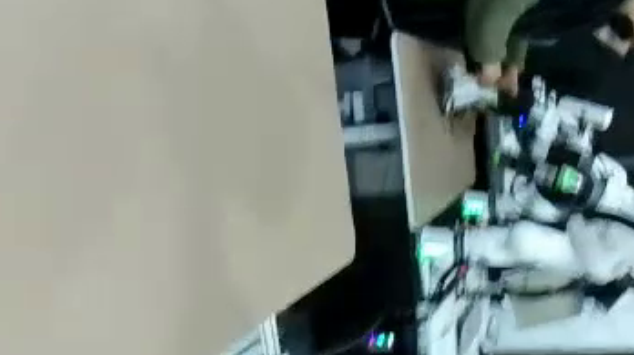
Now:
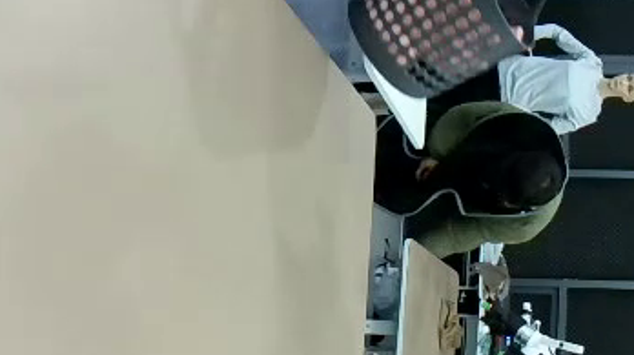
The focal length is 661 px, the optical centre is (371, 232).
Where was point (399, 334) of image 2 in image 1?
[403, 135]
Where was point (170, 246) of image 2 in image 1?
[41, 170]
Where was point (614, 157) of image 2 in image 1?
out of view
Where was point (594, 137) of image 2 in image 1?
out of view
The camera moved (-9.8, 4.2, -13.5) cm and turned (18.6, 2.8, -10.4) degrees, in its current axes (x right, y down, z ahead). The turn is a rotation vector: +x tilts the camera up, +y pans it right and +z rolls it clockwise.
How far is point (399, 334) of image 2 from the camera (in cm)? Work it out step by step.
Match in image 1: (403, 135)
Lens distortion: small
With the camera's turn undone = (403, 135) rotated by (-18.6, -2.8, 10.4) degrees = (368, 355)
Shift in x = 368 - 399 = -31 px
Pixels from centre = 368 - 371 = -3 px
Depth = (focal length * move right - pixels from centre * move ahead) / shift = (661 * (-9.8) - (-3) * (-13.5)) / (-31) = (-6477.8 - 40.5) / (-31) = -6518.3 / (-31) = 210.3 cm
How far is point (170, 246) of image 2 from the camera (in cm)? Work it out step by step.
Match in image 1: (41, 170)
Lens distortion: too large to triangulate
Depth by eye ~ 59.9 cm
